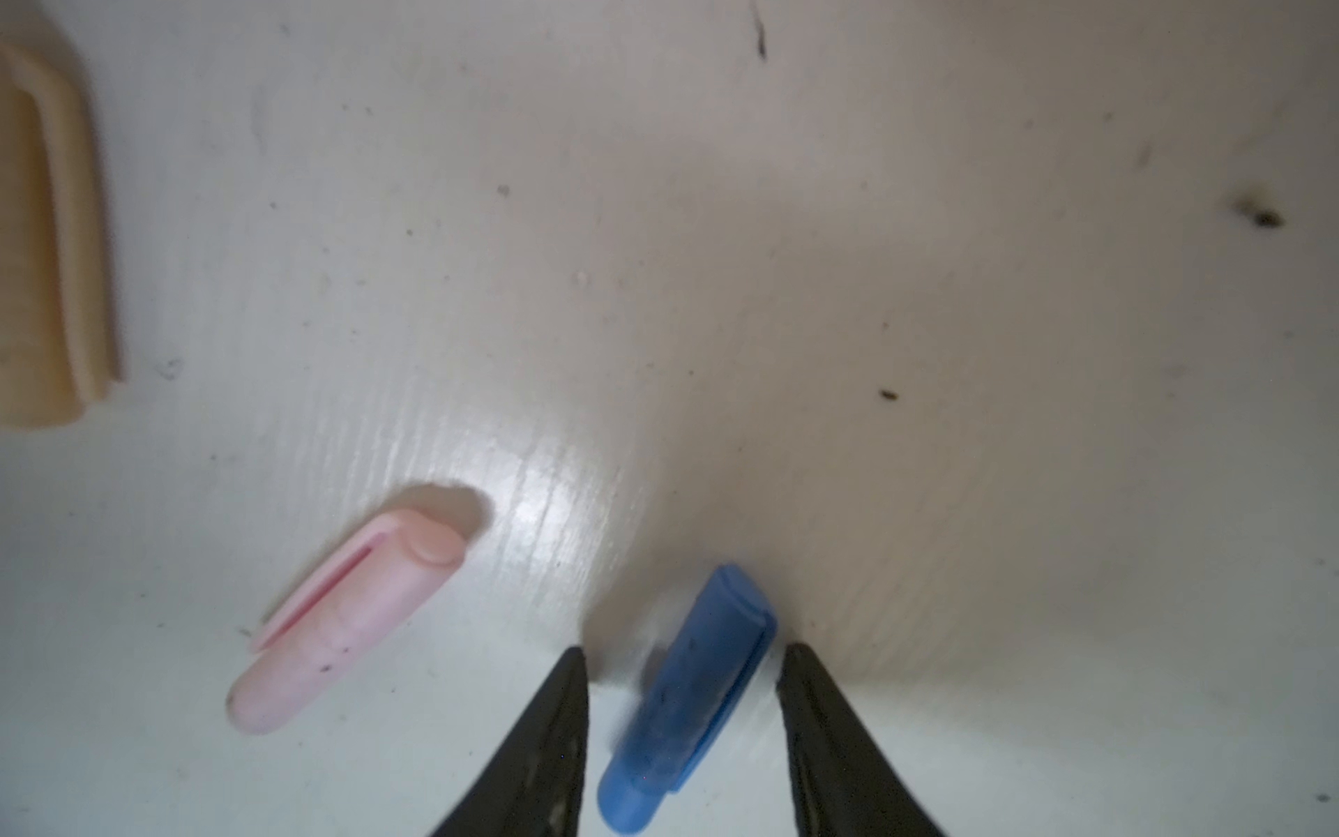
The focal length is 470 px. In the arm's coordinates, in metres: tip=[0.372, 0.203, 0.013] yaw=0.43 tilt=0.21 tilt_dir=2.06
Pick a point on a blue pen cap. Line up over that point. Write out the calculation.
Blue pen cap: pixel (727, 632)
Going straight down, the gripper lands at: (681, 674)
Gap right in the picture ≈ 0.009 m
Gap up in the picture ≈ 0.015 m
Picture right, in the arm's axes = (cos(yaw), sin(yaw)) = (cos(0.43), sin(0.43)) = (0.909, 0.417)
Picture up, in the arm's axes = (-sin(yaw), cos(yaw)) = (-0.417, 0.909)
Move = gap right × picture right + gap up × picture up = 0.009 × (0.909, 0.417) + 0.015 × (-0.417, 0.909) = (0.002, 0.017) m
New position = tip + move = (0.372, 0.203) + (0.002, 0.017) = (0.374, 0.220) m
Distance to move = √(0.002² + 0.017²) = 0.017 m
Lined up before moving (within 0.02 m)? 0.017 < 0.02, so yes
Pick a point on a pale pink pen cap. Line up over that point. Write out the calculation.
Pale pink pen cap: pixel (379, 577)
Going straight down, the gripper lands at: (681, 674)
Gap right in the picture ≈ -0.054 m
Gap up in the picture ≈ 0.025 m
Picture right, in the arm's axes = (cos(yaw), sin(yaw)) = (cos(0.43), sin(0.43)) = (0.909, 0.417)
Picture up, in the arm's axes = (-sin(yaw), cos(yaw)) = (-0.417, 0.909)
Move = gap right × picture right + gap up × picture up = -0.054 × (0.909, 0.417) + 0.025 × (-0.417, 0.909) = (-0.060, 0.000) m
New position = tip + move = (0.372, 0.203) + (-0.060, 0.000) = (0.312, 0.203) m
Distance to move = √((-0.060)² + 0.000²) = 0.060 m
Lined up before moving (within 0.02 m)? 0.060 ≥ 0.02, so no
